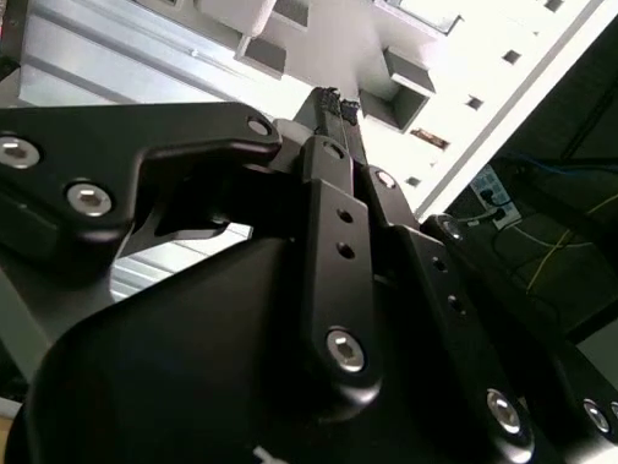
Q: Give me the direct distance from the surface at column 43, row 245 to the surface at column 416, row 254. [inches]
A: Roughly 2.8 inches in a straight line.
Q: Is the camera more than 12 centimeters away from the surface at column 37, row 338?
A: No
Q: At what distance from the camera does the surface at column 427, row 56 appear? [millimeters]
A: That's 330 millimeters.
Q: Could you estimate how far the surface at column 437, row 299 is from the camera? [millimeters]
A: Depth: 93 millimeters.
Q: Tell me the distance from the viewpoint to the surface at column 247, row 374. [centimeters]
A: Around 6.8 centimeters.
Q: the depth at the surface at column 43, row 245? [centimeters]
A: About 6.9 centimeters.
